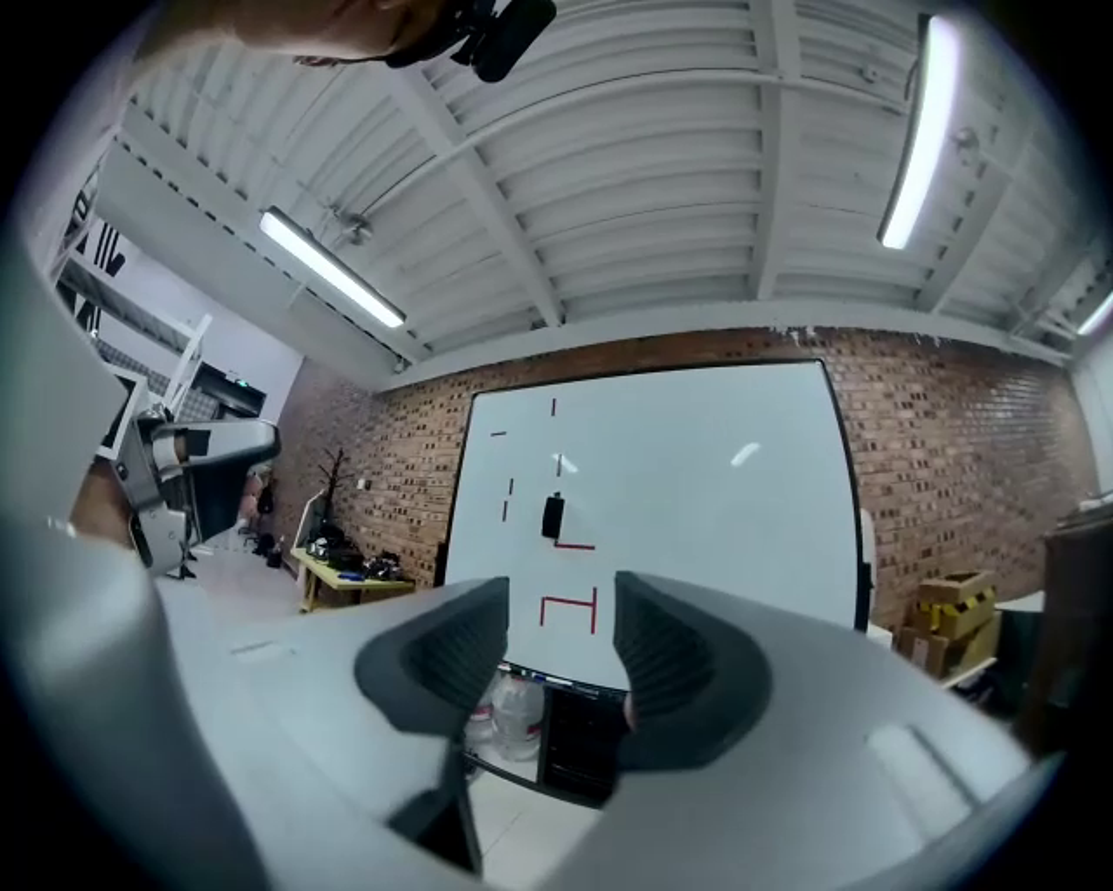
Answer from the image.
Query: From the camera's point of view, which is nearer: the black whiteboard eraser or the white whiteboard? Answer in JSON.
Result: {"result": "white whiteboard"}
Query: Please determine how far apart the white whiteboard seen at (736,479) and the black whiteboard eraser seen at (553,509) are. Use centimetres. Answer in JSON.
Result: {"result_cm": 48.5}
